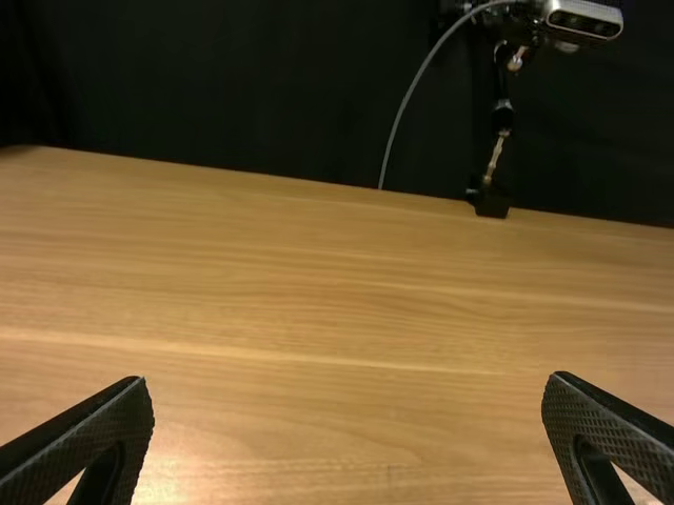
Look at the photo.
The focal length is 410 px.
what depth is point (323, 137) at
676 mm
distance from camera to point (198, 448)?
241 mm
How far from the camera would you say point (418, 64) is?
619 mm
